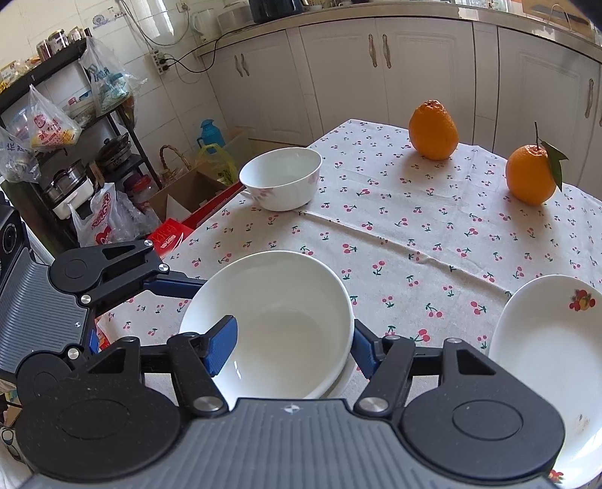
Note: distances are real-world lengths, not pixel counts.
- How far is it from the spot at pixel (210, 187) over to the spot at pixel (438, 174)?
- 97.2 cm
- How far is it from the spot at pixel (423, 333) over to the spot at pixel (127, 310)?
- 34.2 cm
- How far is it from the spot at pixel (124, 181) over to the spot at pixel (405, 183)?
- 155.2 cm
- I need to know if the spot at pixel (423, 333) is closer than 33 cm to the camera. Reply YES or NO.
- YES
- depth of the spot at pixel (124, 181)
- 137.3 cm
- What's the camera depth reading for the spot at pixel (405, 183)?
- 36.3 cm
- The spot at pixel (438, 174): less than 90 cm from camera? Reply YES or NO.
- YES
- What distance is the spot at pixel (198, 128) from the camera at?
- 168.9 cm
